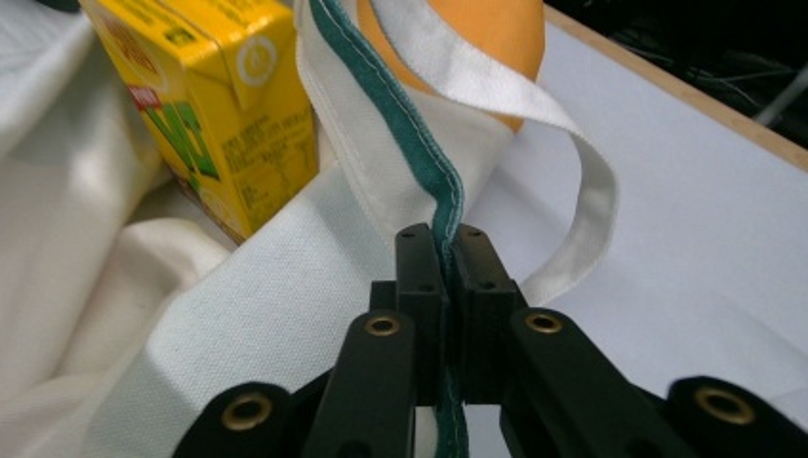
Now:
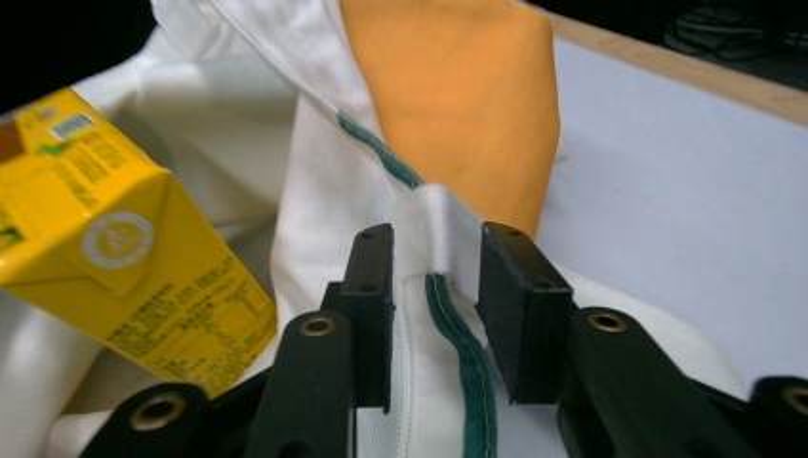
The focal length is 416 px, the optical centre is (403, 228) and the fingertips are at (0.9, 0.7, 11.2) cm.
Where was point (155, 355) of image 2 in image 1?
[242, 175]
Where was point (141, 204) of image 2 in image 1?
[277, 36]
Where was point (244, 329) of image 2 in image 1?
[298, 177]
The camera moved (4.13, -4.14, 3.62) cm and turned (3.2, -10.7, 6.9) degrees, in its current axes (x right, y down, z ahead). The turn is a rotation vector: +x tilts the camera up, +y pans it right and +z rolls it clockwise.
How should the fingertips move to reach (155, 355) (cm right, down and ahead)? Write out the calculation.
Same point in image 1: (242, 175)
Lens distortion: small
Without the rotation = (242, 175) rotated by (-3.2, 10.7, -6.9) degrees = (323, 215)
Disparity in x = 323 - 155 = 168 px
Pixels from centre = 323 - 403 = -80 px
Depth = (focal length · move right - pixels from centre · move ahead) / disparity = (416 · 4.13 - (-80) · 3.62) / 168 = (1718.08 - (-289.6)) / 168 = 2007.68 / 168 = 12.0 cm
Right of the camera = (x - centre x) · depth / focal length = (155 - 403) · 12.0 / 416 = -7.2 cm
Down from the camera = (y - centre y) · depth / focal length = (355 - 228) · 12.0 / 416 = 3.7 cm
Offset = (right, down, depth) - fingertips = (-7.2, 3.7, 12.0) - (0.9, 0.7, 11.2) = (-8.1, 3.0, 0.8) cm
Is that point where the fingertips would close? no
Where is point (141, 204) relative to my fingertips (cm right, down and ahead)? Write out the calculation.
Same point in image 1: (277, 36)
Lens distortion: small
Without the rotation = (277, 36) rotated by (-3.2, 10.7, -6.9) degrees = (341, 82)
Disparity in x = 341 - 141 = 200 px
Pixels from centre = 341 - 403 = -62 px
Depth = (focal length · move right - pixels from centre · move ahead) / disparity = (416 · 4.13 - (-62) · 3.62) / 200 = (1718.08 - (-224.44)) / 200 = 1942.52 / 200 = 9.7 cm
Right of the camera = (x - centre x) · depth / focal length = (141 - 403) · 9.7 / 416 = -6.1 cm
Down from the camera = (y - centre y) · depth / focal length = (204 - 228) · 9.7 / 416 = -0.6 cm
Offset = (right, down, depth) - fingertips = (-6.1, -0.6, 9.7) - (0.9, 0.7, 11.2) = (-7.0, -1.3, -1.5) cm
Is that point where the fingertips would close? no
